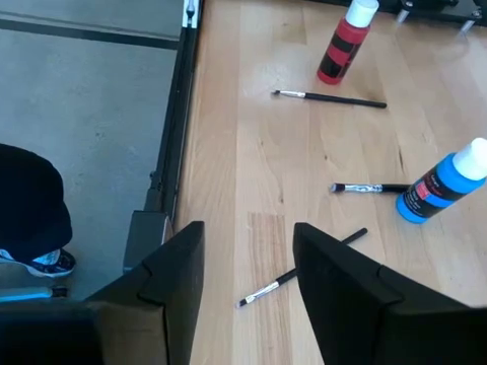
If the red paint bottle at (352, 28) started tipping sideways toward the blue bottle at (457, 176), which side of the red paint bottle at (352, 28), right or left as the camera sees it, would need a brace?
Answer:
right
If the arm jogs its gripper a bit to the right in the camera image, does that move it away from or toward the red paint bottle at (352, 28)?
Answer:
toward
